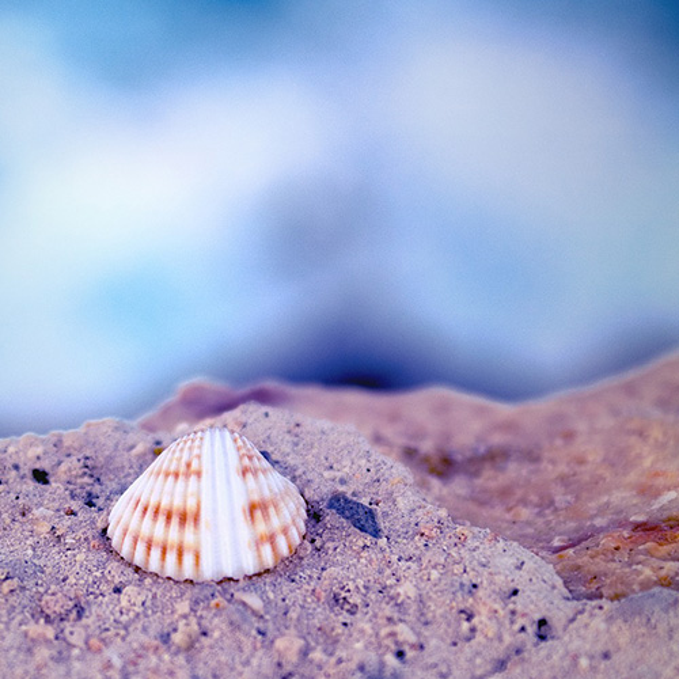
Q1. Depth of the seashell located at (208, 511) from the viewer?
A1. Approx. 0.141 metres.

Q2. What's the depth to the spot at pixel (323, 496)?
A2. Approx. 0.157 metres.

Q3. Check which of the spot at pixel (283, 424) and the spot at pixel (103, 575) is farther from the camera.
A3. The spot at pixel (283, 424).

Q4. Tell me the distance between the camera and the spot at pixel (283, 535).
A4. Approx. 0.144 metres.

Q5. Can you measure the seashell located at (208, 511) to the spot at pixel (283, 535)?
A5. Approx. 0.012 metres.

